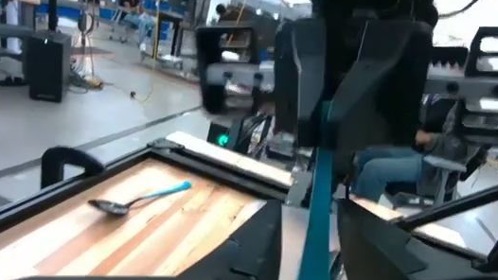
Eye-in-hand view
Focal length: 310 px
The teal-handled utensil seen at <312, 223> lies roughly 1.5 cm from the fingertips.
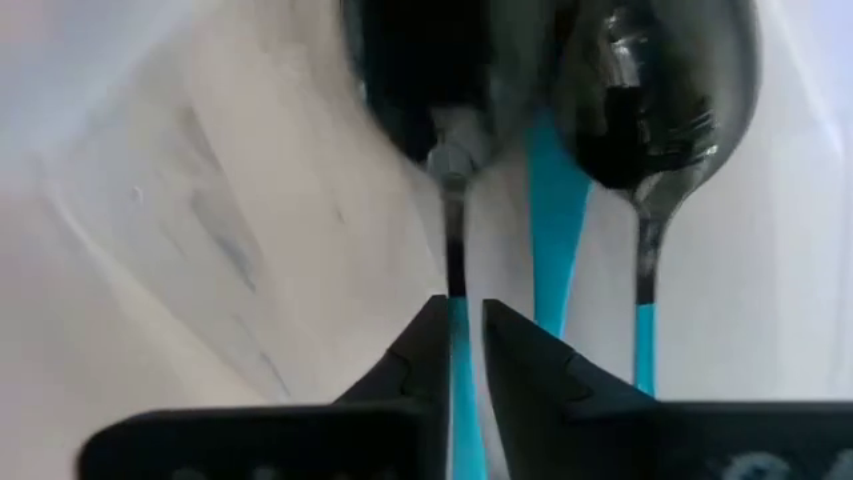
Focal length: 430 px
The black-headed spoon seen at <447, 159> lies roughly 3.9 cm from the fingertips.
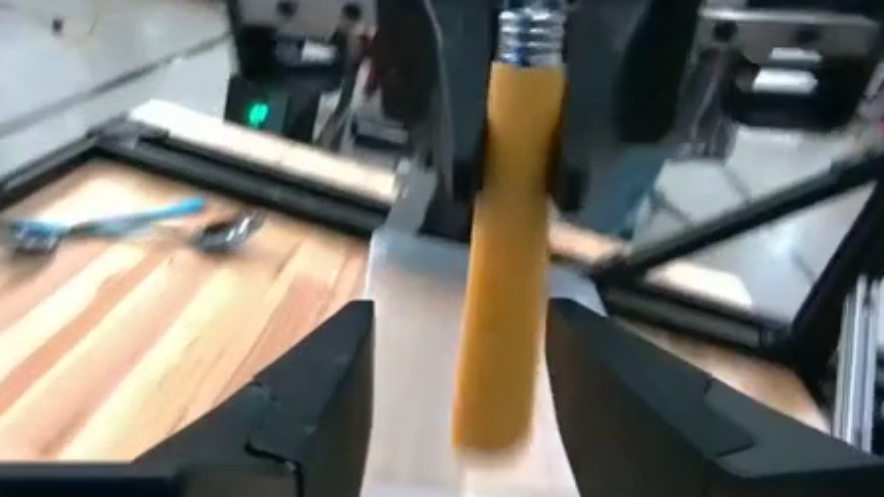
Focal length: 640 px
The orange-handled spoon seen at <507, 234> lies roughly 2.4 cm from the fingertips.
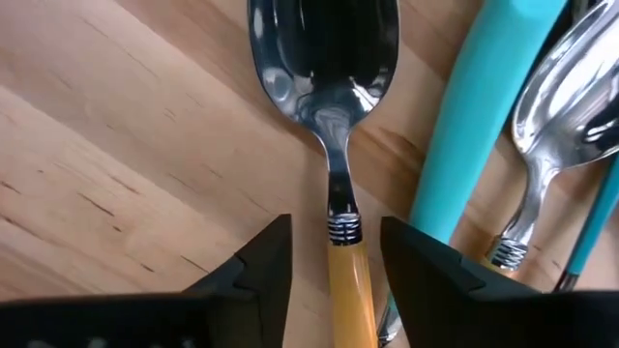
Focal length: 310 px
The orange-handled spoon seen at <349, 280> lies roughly 1.8 cm from the fingertips.
